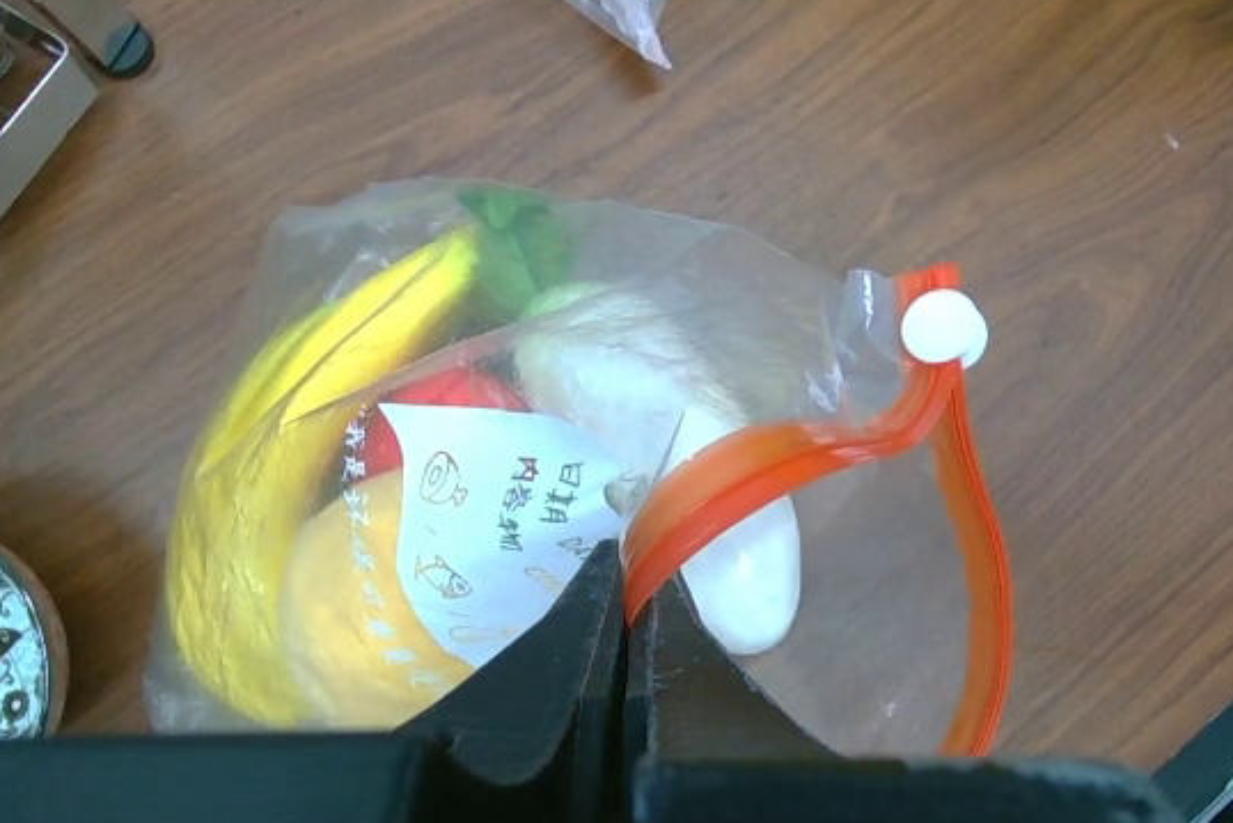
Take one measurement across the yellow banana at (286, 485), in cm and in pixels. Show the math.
True size ~ 12.5 cm
Edges: (209, 689), (365, 282)
Size in pixels = sqrt((365 - 209)**2 + (689 - 282)**2) = 436 px
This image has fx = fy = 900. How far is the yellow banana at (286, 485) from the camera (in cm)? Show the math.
Distance from the camera = focal length * true size / size in pixels = 900 * 12.5 / 436 = 25.8 cm
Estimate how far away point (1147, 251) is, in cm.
38.4
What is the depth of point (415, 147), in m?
0.34
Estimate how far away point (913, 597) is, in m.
0.36
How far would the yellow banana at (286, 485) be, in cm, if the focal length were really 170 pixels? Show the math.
Distance from the camera = focal length * true size / size in pixels = 170 * 12.5 / 436 = 4.9 cm
